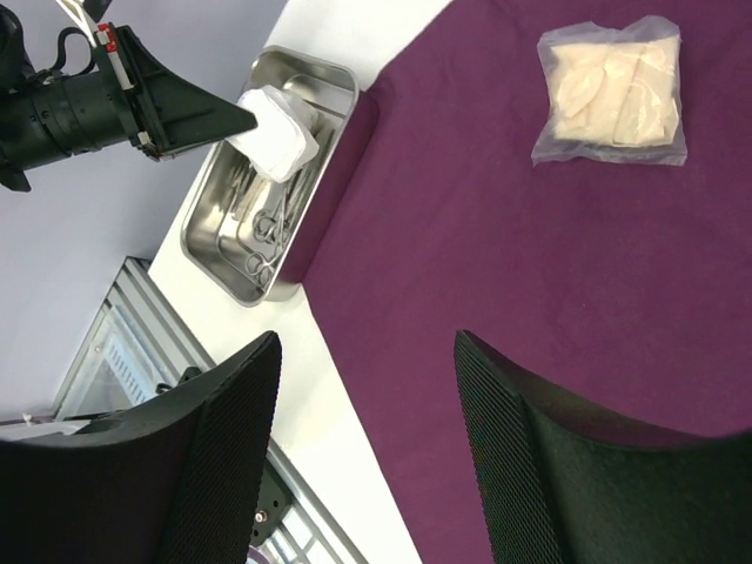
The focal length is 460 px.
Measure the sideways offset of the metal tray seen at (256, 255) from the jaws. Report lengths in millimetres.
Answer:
left: 122 mm
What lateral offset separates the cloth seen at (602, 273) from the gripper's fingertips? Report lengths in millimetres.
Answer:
right: 161 mm
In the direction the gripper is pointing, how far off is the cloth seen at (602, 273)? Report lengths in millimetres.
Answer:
roughly 126 mm
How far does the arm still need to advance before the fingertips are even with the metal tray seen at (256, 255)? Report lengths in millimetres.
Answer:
roughly 257 mm
